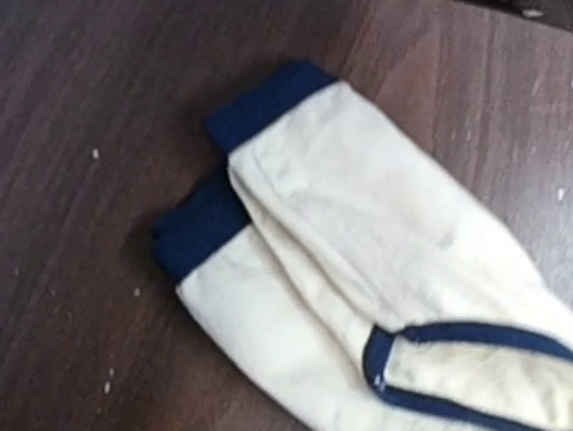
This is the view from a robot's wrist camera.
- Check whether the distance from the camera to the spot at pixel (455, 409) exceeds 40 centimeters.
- No.
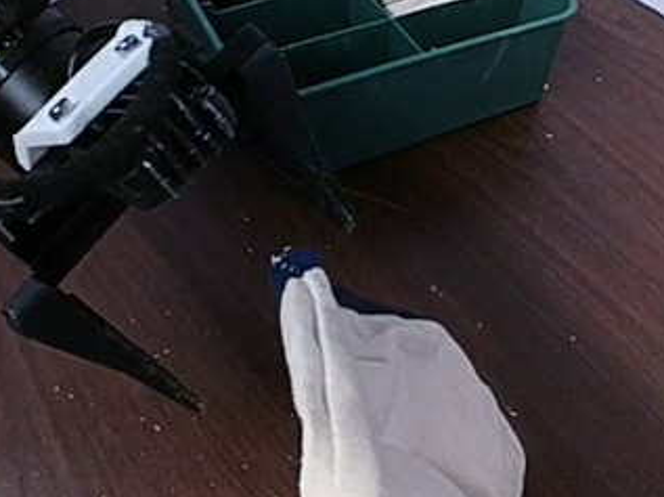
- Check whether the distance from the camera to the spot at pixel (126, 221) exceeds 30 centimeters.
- Yes.
